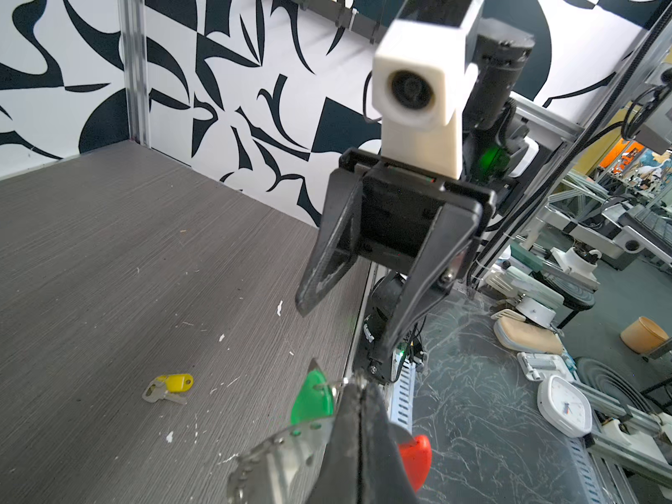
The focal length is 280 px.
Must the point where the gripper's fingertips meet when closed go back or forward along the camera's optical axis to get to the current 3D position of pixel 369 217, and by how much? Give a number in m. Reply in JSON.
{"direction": "forward", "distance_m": 0.097}

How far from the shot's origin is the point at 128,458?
346 millimetres

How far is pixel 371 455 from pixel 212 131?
875 mm

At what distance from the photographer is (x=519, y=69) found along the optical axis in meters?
0.171

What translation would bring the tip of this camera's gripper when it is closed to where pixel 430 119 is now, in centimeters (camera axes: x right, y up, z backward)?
(3.6, 10.4, -2.8)

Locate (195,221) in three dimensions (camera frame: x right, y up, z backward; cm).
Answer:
(-30.8, 6.4, -64.9)

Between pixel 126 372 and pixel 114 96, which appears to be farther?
pixel 114 96

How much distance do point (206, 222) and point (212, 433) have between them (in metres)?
0.413

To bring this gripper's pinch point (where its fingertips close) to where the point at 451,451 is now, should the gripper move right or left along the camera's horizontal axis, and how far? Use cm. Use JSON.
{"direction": "right", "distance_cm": 18.2}

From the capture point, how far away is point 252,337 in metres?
0.493

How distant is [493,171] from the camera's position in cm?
24.6

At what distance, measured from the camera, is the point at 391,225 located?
188 millimetres

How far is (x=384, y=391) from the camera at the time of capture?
1.610 feet

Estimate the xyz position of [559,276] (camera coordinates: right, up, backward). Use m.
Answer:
(0.897, -0.090, -1.056)

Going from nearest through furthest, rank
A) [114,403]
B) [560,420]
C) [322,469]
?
[322,469]
[114,403]
[560,420]

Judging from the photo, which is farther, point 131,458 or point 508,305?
point 508,305

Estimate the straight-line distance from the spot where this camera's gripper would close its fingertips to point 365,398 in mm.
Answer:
13

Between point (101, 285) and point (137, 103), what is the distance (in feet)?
1.738

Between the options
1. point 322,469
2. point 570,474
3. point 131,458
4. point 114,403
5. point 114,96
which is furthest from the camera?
point 114,96

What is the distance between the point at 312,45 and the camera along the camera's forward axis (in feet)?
2.012

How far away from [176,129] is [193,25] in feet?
0.836

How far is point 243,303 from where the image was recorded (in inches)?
21.12

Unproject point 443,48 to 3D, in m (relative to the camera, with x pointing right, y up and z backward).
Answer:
(0.041, 0.073, -0.102)

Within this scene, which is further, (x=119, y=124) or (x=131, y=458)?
(x=119, y=124)

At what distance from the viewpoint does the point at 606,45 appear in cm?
47.8

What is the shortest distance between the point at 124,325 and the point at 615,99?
3.034ft

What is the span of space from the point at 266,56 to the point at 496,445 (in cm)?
87.9
